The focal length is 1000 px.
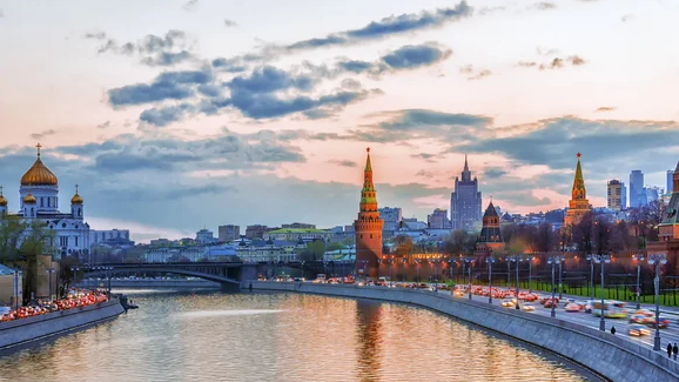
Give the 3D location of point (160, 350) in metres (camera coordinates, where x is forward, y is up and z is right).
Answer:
(66.48, -10.66, -11.95)

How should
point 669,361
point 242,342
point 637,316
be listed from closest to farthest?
point 669,361 < point 637,316 < point 242,342

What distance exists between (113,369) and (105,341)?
15419mm

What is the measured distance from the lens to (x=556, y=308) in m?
74.5

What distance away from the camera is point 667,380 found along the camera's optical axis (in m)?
37.4

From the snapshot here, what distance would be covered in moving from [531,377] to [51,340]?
36762mm

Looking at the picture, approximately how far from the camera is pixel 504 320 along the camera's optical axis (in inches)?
2817

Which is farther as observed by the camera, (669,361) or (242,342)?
(242,342)

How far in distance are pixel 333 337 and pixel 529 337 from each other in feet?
54.3

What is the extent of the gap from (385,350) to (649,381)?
26.8 m

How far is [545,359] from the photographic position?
57.0 metres

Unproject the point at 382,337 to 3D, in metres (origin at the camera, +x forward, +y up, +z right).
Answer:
(73.44, -10.83, 3.16)

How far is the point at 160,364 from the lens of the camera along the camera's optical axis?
194ft

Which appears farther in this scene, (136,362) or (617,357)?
(136,362)

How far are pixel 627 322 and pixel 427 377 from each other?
15515 millimetres

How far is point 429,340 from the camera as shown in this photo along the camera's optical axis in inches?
2748

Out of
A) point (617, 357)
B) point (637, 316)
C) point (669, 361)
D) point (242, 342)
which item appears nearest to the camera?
point (669, 361)

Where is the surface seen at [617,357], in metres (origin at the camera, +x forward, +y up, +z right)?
(46.42, -7.78, 12.95)

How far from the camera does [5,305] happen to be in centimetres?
7914

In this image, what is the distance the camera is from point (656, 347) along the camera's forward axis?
41.2 m

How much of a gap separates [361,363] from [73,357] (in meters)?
18.2

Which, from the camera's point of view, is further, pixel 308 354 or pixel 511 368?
pixel 308 354

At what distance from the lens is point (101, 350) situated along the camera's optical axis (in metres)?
65.8
